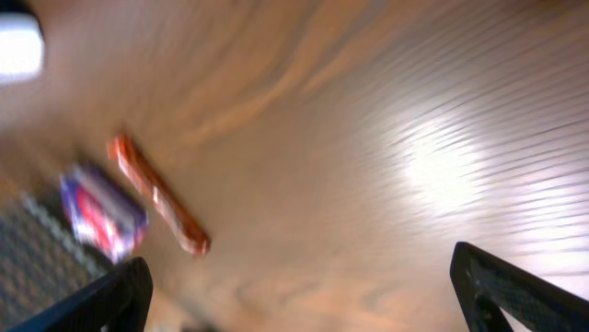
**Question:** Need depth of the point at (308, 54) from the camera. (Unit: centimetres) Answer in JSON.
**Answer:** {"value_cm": 17.6}

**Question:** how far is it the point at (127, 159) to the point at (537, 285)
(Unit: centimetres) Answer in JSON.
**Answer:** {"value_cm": 38.5}

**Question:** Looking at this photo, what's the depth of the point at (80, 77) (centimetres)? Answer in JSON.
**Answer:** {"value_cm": 32.6}

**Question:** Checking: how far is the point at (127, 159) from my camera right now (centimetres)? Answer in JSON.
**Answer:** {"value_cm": 35.5}

